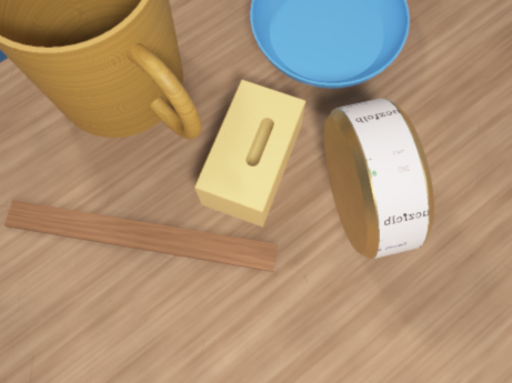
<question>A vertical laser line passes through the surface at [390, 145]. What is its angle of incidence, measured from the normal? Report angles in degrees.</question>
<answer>3</answer>
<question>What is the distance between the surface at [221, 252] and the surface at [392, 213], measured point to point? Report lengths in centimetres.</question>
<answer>11</answer>
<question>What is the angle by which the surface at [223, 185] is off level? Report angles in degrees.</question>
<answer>0</answer>
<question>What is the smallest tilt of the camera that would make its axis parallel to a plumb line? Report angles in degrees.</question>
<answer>17</answer>
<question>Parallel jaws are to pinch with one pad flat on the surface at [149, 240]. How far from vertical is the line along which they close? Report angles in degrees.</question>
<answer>0</answer>
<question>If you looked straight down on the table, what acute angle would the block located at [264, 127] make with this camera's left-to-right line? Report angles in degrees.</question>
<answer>69</answer>
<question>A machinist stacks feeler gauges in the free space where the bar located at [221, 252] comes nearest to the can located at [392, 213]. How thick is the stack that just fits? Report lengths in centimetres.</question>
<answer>4</answer>
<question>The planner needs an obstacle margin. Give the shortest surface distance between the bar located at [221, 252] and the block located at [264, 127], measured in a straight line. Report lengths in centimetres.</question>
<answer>1</answer>
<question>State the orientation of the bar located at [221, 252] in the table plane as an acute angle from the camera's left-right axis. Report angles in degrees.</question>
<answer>10</answer>
